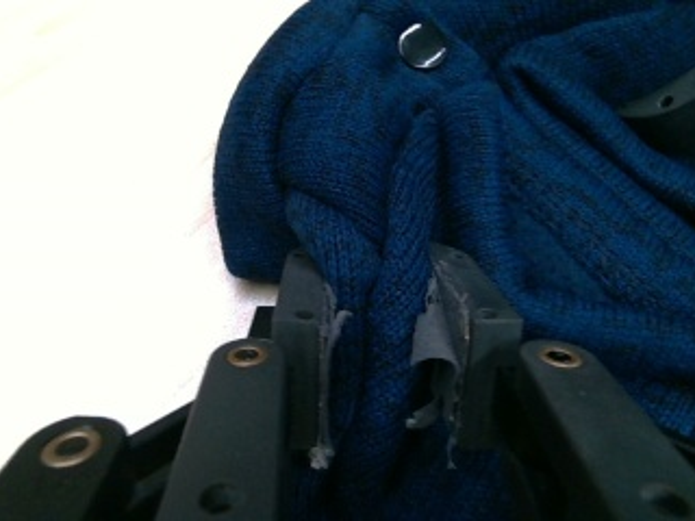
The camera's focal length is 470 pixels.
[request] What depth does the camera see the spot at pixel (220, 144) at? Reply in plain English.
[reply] From where the picture was taken, the spot at pixel (220, 144) is about 0.100 m away.
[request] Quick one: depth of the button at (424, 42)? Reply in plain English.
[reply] The range from the camera to the button at (424, 42) is 0.117 m.
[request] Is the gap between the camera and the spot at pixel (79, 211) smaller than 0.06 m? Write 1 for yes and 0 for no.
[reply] 0
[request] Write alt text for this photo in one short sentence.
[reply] A black robotic gripper with worn, peeling pads pinches a bunched piece of blue knit fabric on a white surface.
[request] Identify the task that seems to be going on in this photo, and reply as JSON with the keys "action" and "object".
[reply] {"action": "gripping", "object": "blue knit garment"}
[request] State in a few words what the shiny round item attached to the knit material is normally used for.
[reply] Fastening clothing
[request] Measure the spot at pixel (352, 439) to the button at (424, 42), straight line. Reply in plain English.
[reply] Measured in 3D, the distance from the spot at pixel (352, 439) to the button at (424, 42) is 0.094 m.
